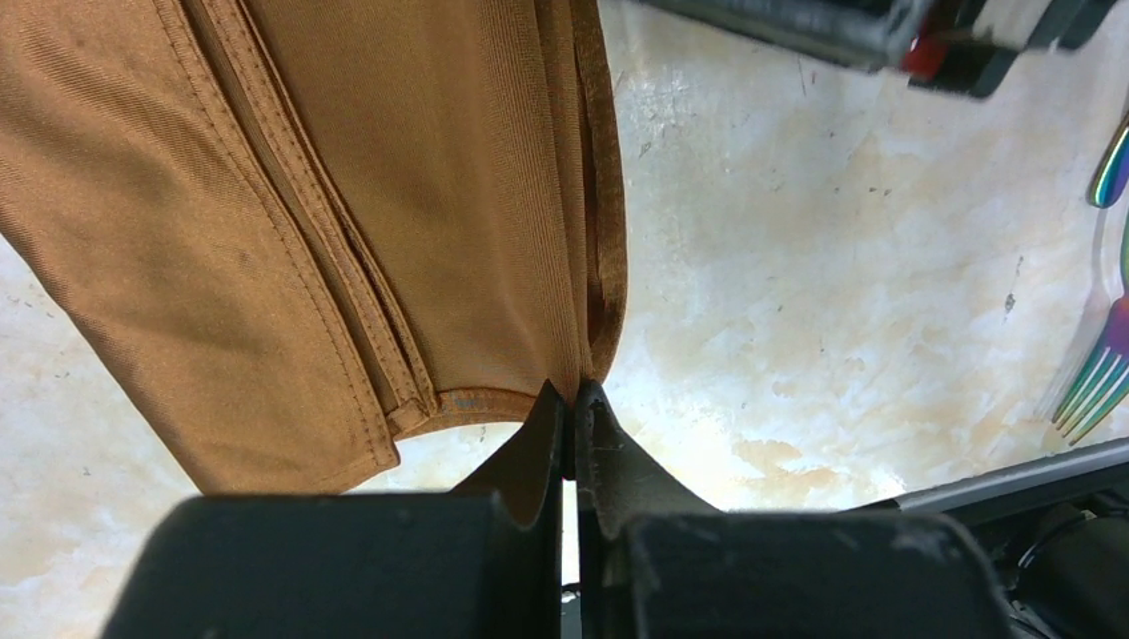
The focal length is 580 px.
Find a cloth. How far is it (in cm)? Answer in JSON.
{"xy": [312, 185], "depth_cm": 15.7}
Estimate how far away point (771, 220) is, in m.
0.186
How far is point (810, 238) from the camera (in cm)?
19.1
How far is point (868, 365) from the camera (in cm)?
21.7
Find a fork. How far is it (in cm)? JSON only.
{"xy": [1099, 389], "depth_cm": 23.6}
